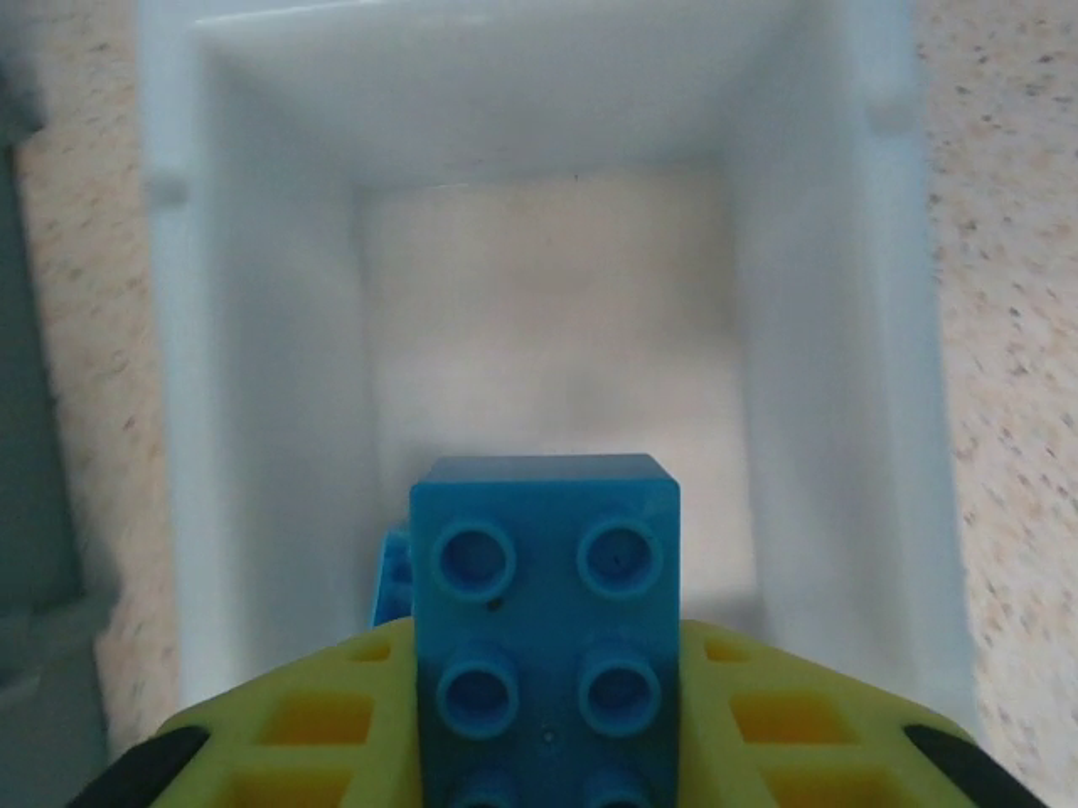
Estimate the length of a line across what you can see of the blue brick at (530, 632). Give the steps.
Physical size ≈ 3.0 cm
Edge pixels: (416, 632), (677, 632)
Size in pixels = 677 - 416 = 261 px
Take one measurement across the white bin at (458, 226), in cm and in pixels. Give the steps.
Physical size ≈ 12.4 cm
Edge pixels: (165, 361), (937, 361)
Size in pixels = 937 - 165 = 772 px
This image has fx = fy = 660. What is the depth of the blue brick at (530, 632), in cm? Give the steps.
Distance from the camera = focal length · physical size / size in pixels = 660 · 3.0 / 261 = 7.6 cm
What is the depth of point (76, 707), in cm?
17.2
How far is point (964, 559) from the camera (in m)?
0.171
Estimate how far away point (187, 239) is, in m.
0.104
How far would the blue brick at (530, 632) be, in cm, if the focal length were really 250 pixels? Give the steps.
Distance from the camera = focal length · physical size / size in pixels = 250 · 3.0 / 261 = 2.9 cm
